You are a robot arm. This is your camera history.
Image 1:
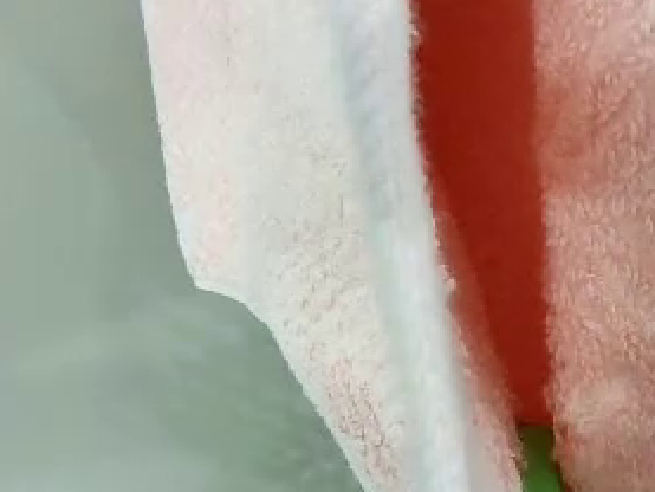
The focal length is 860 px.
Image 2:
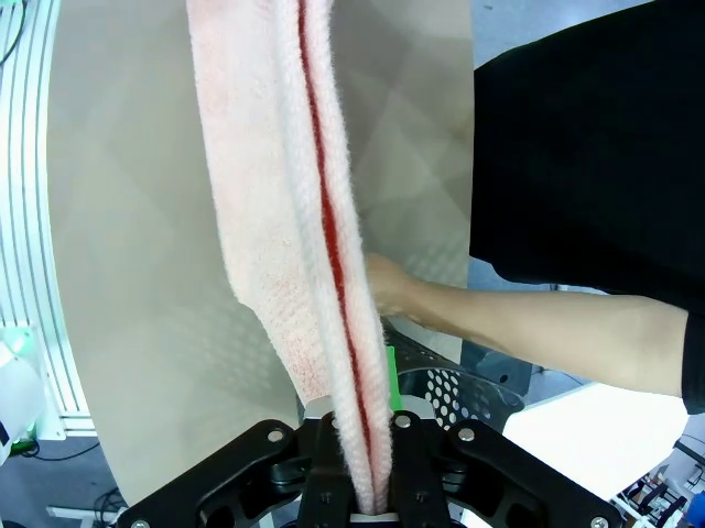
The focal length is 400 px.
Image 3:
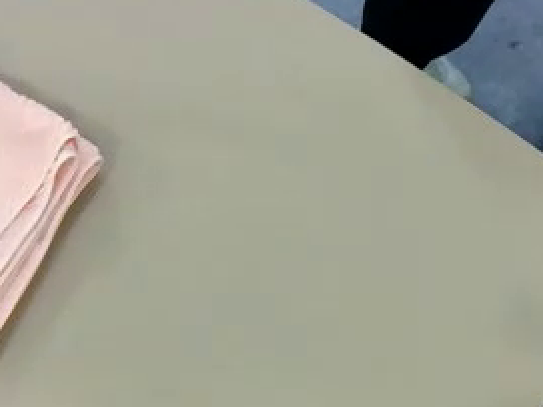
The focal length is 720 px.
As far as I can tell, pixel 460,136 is 73.5 cm from the camera.
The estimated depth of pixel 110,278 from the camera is 67.7 cm.
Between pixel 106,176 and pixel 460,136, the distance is 36.2 cm.
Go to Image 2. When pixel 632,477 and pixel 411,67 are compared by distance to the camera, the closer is pixel 411,67.
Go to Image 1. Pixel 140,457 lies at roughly 52.2 cm from the camera.
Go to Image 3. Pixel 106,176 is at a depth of 70.4 cm.
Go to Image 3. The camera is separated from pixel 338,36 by 75.9 cm.
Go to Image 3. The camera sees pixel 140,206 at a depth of 69.7 cm.
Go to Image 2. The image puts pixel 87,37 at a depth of 36.4 cm.
